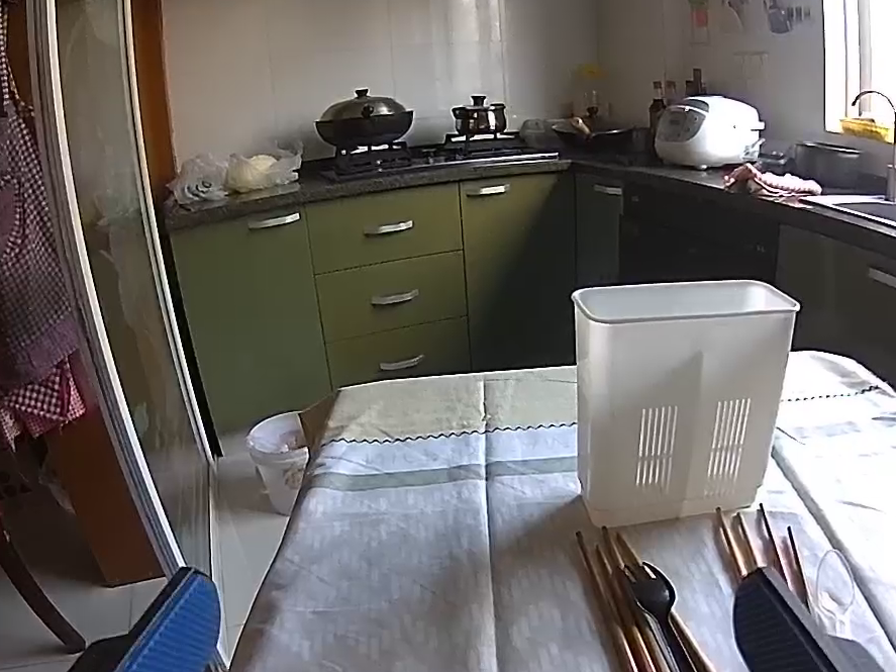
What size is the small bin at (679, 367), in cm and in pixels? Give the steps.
True span ≈ 16.3 cm
Edges: (685, 283), (692, 514)
Span in pixels = √((692 - 685)² + (514 - 283)²) = 231 px
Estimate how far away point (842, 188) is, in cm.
140.4
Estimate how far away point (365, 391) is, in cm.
65.2
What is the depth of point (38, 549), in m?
1.483
